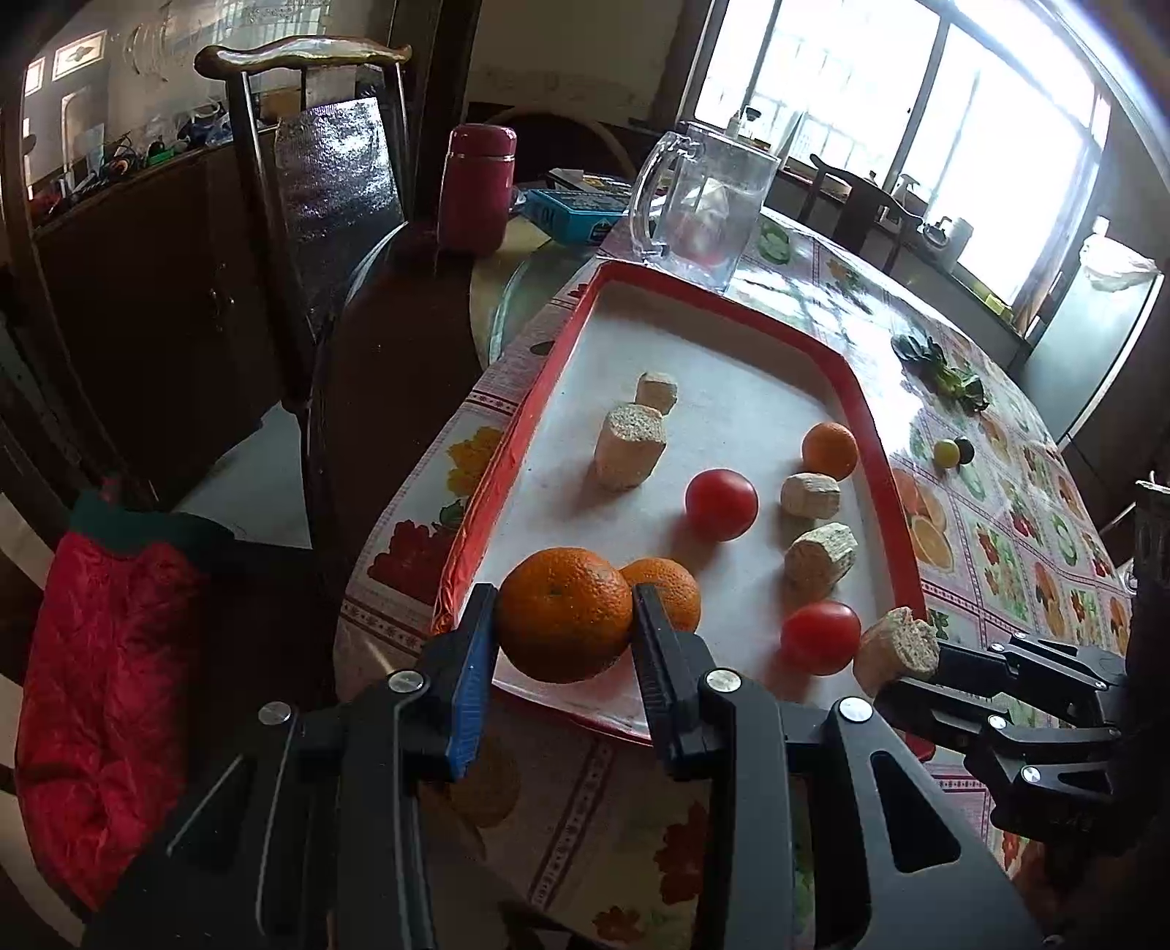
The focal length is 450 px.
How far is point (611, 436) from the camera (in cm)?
18.4
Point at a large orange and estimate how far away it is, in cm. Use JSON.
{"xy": [565, 614], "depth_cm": 10.2}
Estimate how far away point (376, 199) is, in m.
0.532
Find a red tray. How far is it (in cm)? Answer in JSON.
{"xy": [512, 439], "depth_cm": 16.8}
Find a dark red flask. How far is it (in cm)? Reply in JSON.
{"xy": [480, 191], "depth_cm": 35.4}
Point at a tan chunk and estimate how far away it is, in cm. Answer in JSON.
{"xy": [896, 647], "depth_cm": 11.7}
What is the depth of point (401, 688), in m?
0.075
